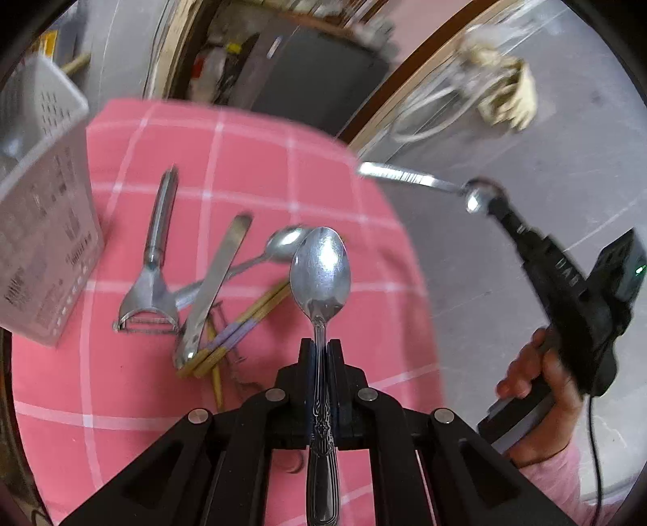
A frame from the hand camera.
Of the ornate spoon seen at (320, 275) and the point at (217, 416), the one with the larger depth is the ornate spoon seen at (320, 275).
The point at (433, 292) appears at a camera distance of 72 centimeters.
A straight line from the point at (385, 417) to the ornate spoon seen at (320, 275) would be 8 centimeters long.
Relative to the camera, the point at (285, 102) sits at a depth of 87 centimeters.
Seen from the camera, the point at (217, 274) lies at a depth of 21 centimeters.
